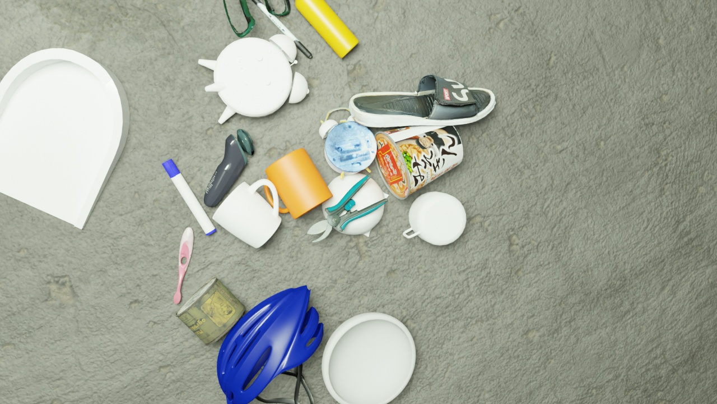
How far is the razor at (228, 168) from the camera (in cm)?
87.2
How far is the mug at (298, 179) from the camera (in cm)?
87.8
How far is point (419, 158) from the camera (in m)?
0.836
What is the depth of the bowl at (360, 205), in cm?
91.3
